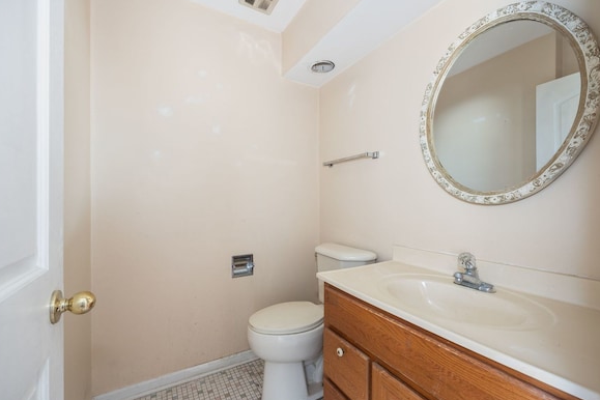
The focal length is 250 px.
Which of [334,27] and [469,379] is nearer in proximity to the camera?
[469,379]

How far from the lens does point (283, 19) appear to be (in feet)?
5.75

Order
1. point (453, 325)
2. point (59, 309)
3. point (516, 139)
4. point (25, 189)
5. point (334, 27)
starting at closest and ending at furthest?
point (25, 189) → point (59, 309) → point (453, 325) → point (516, 139) → point (334, 27)

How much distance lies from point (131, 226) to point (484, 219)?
1774 millimetres

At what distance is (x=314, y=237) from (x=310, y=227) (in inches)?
3.7

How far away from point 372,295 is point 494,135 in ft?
2.66

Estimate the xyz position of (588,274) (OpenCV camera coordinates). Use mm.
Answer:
(904, 233, 749)

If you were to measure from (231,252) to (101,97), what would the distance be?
1144 millimetres

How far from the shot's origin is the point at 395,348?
30.7 inches

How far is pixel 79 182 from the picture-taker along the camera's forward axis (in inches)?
44.1

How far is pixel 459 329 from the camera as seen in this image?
65 centimetres

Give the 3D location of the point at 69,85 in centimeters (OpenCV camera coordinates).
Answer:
(-89, -44, 99)

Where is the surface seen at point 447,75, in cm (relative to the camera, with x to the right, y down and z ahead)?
(68, -57, 113)

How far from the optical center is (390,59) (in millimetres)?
1423

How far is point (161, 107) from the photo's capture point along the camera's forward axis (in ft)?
4.97

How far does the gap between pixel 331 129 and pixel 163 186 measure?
1233 millimetres

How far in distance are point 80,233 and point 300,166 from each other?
137cm

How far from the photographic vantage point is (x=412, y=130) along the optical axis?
1.28 meters

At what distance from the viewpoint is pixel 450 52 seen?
1112 mm

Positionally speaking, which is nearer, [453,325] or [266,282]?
[453,325]

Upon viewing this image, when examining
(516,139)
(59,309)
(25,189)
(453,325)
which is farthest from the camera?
(516,139)

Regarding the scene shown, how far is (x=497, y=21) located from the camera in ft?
3.14
